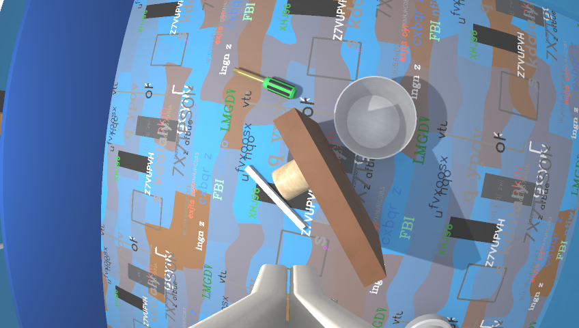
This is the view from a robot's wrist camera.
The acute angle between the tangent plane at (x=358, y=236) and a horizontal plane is 0°.
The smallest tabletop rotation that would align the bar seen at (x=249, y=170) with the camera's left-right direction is 45°.
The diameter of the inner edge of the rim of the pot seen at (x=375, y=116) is 10.3cm.
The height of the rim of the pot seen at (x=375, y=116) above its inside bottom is 5.9cm.
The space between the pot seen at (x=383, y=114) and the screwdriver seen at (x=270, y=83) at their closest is 7.6cm.
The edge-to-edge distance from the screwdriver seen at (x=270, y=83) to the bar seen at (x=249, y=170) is 11.8cm.
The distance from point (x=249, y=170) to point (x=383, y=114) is 21.9cm.
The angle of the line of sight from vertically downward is 14°.
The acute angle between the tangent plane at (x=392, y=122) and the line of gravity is 90°.
